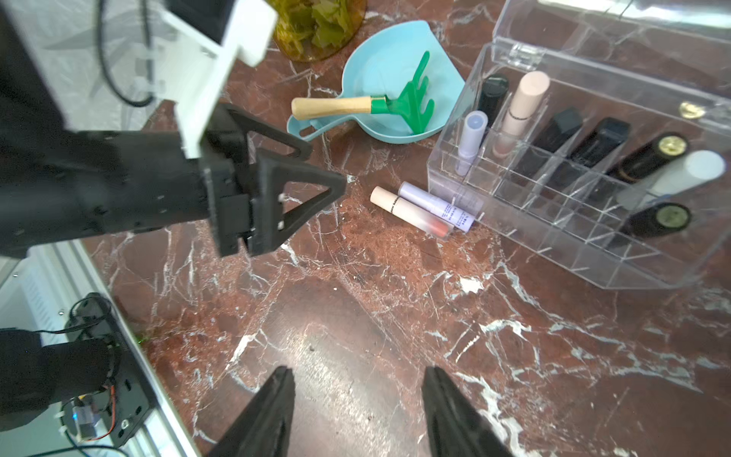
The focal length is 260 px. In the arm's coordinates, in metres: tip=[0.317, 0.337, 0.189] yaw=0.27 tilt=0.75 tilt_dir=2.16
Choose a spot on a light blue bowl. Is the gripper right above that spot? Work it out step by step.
Light blue bowl: at (382, 65)
Going straight down, the gripper lands at: (407, 326)
Gap right in the picture ~ -0.021 m
Gap up in the picture ~ 0.296 m
Picture right, in the arm's axes = (cos(yaw), sin(yaw)) = (cos(0.27), sin(0.27)) = (0.964, 0.267)
Picture up, in the arm's axes = (-sin(yaw), cos(yaw)) = (-0.267, 0.964)
Move = gap right * picture right + gap up * picture up = -0.021 * (0.964, 0.267) + 0.296 * (-0.267, 0.964) = (-0.099, 0.280) m
Target = tip + move = (0.317, 0.337) + (-0.099, 0.280) = (0.218, 0.617) m
Length of the move = sqrt((-0.099)**2 + 0.280**2) = 0.297 m
Lined up (within 0.02 m)? 0.297 >= 0.02, so no
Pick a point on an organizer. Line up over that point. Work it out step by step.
Organizer: at (610, 51)
Going straight down, the gripper lands at: (407, 326)
Gap right in the picture ~ 0.214 m
Gap up in the picture ~ 0.257 m
Picture right, in the arm's axes = (cos(yaw), sin(yaw)) = (cos(0.27), sin(0.27)) = (0.964, 0.267)
Picture up, in the arm's axes = (-sin(yaw), cos(yaw)) = (-0.267, 0.964)
Move = gap right * picture right + gap up * picture up = 0.214 * (0.964, 0.267) + 0.257 * (-0.267, 0.964) = (0.138, 0.305) m
Target = tip + move = (0.317, 0.337) + (0.138, 0.305) = (0.455, 0.642) m
Length of the move = sqrt(0.138**2 + 0.305**2) = 0.335 m
Lined up to begin with (within 0.02 m)? 0.335 >= 0.02, so no
